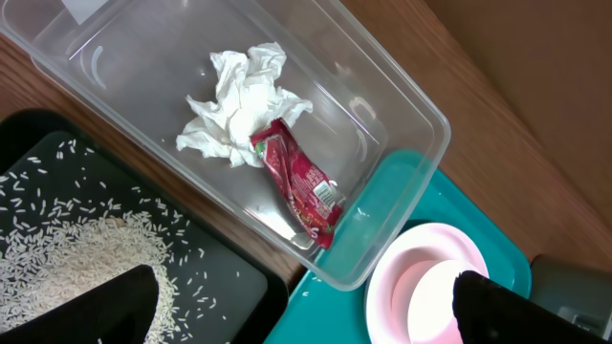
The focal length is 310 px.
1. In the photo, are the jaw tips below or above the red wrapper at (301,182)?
Below.
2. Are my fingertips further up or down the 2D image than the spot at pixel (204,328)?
Up.
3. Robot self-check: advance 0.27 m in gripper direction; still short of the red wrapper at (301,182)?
No.
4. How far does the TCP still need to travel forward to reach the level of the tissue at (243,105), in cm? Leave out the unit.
20.0
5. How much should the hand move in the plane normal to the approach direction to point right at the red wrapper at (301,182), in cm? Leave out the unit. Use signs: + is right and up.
(-0.5, -7.2)
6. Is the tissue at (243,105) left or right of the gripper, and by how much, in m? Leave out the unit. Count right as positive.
-0.056
